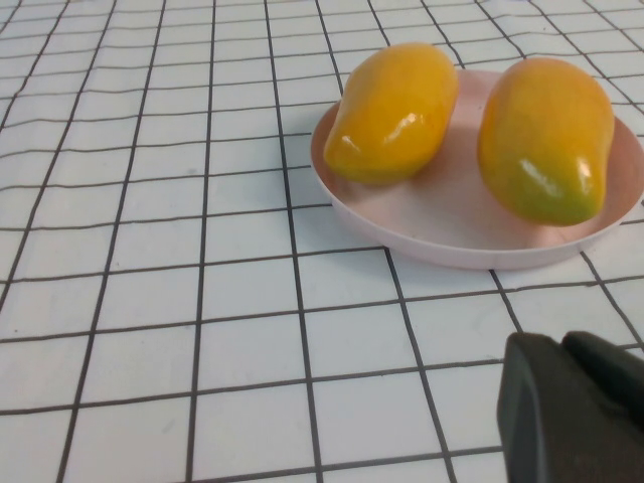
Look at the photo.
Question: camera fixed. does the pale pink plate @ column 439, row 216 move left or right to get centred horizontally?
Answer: Left.

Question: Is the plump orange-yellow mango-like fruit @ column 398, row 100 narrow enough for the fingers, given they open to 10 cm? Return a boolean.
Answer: True

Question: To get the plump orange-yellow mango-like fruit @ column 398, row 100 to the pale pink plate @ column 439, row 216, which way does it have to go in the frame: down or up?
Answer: Down.

